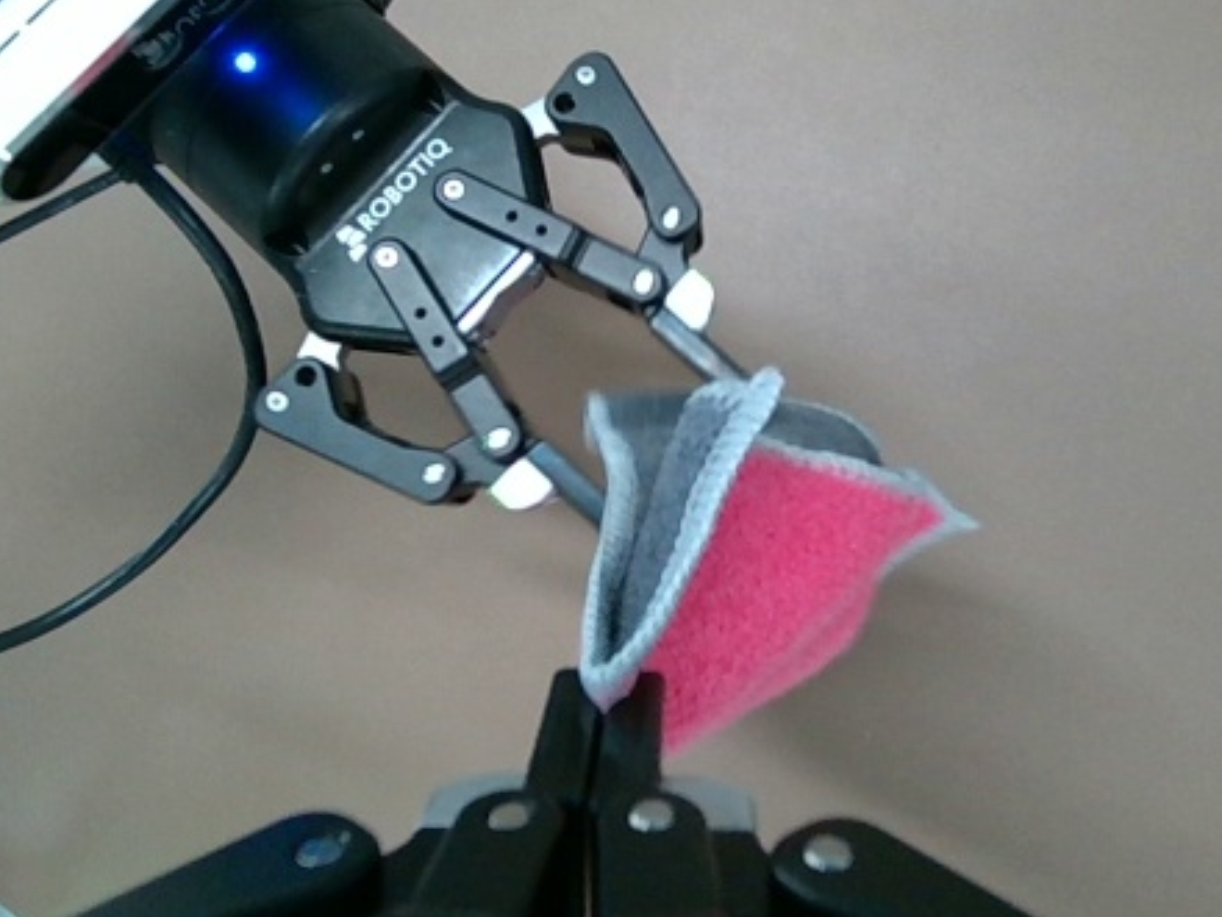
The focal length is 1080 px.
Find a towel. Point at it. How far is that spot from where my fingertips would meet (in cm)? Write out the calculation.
Where the fingertips would meet: pixel (614, 737), depth: about 16.4 cm
Towel: pixel (748, 551), depth: about 18.0 cm
Forward = object depth - fingertip depth = 18.0 - 16.4 = 1.6 cm
Right of the fingertips: about 2.1 cm
Down from the fingertips: about -2.5 cm
Total distance = sqrt(forward^2 + right^2 + down^2) = sqrt(1.6^2 + 2.1^2 + (-2.5)^2) = 3.6 cm
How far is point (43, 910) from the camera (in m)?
0.593
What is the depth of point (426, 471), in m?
0.277
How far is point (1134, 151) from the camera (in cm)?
51.3
